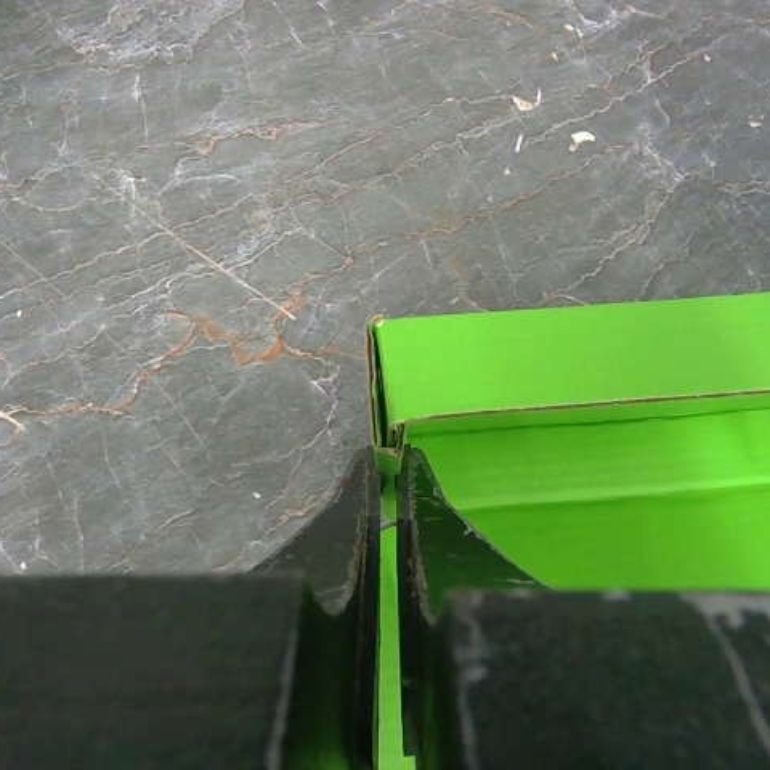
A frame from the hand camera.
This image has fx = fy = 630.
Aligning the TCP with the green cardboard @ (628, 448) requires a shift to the right.
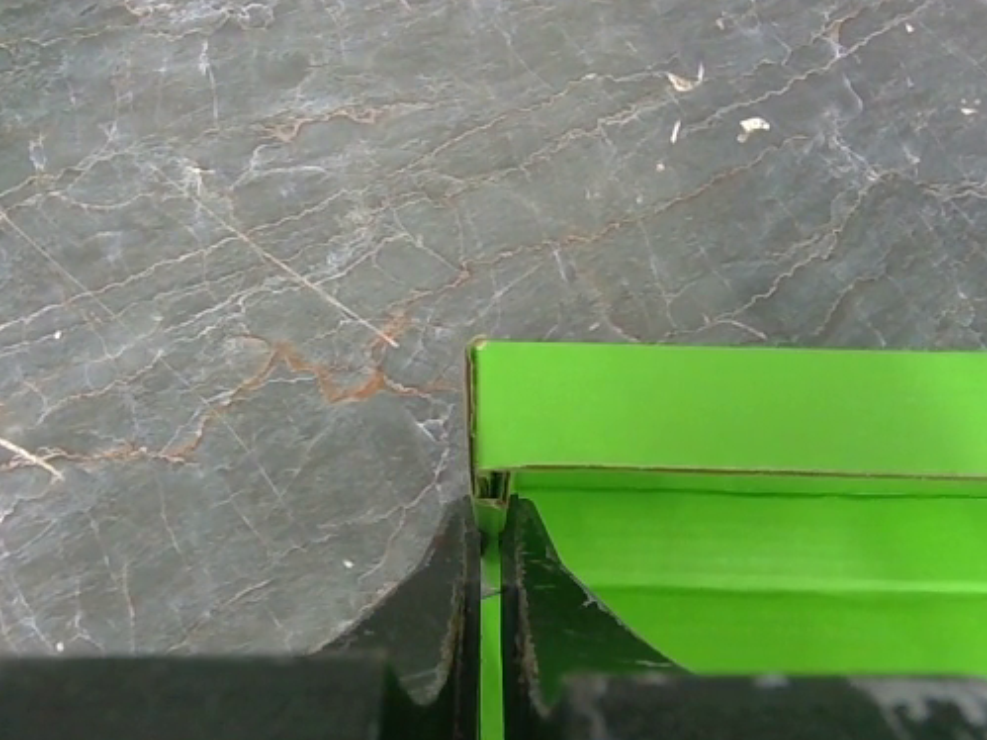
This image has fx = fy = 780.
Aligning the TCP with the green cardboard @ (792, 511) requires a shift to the right.
